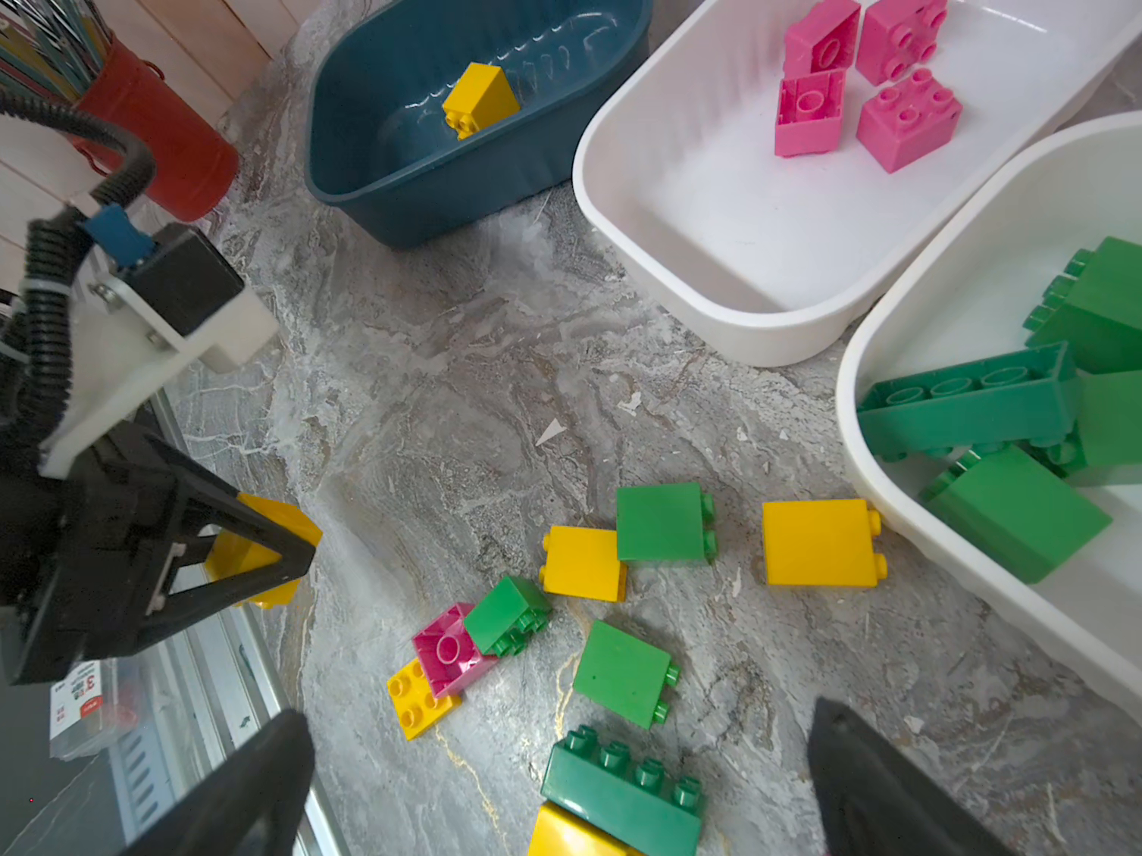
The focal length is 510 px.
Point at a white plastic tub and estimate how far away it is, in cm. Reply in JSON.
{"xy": [1141, 592], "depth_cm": 18.6}
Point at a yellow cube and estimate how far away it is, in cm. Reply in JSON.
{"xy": [818, 535], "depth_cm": 20.3}
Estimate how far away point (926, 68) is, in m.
0.273
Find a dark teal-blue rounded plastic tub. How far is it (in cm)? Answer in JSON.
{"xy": [509, 165], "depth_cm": 31.8}
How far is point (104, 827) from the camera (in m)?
0.329
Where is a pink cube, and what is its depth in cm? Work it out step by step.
Location: (908, 118)
Edge pixels: (884, 88), (931, 150)
Apparent size = sqrt((931 - 884)^2 + (150 - 88)^2) = 78 px
Actual size ≈ 3.7 cm
Distance = focal length * actual size / apparent size = 510 * 3.7 / 78 = 24.2 cm
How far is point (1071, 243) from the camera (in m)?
0.216
